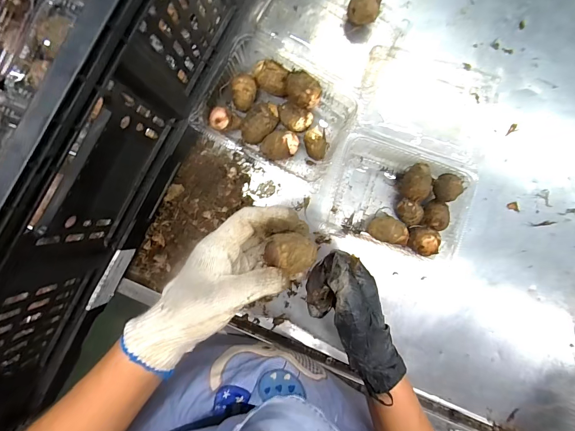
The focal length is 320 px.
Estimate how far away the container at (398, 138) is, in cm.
41.8
